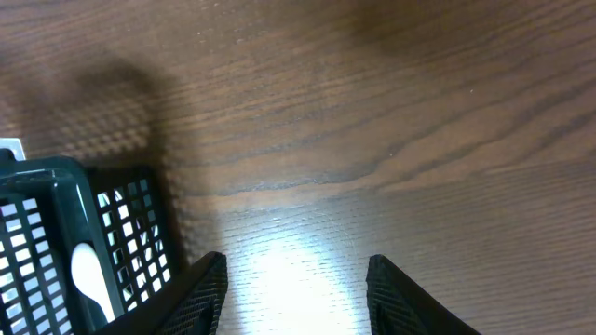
| straight-line distance the point at [61, 312] to the point at [277, 68] (cm) | 27.4 |
| Euclidean distance the point at [547, 278] to the point at [520, 54] (cm) | 16.3 |
| estimated depth of the point at [277, 68] (cm) | 22.5 |
| the point at [520, 54] distance to camera (cm) | 20.1 |
| camera-nearest of the point at [547, 278] and the point at [61, 312] | point at [547, 278] |
| lens-to-point at [491, 319] distance (cm) | 23.0 |
| estimated depth of the point at [392, 198] (cm) | 22.7 |
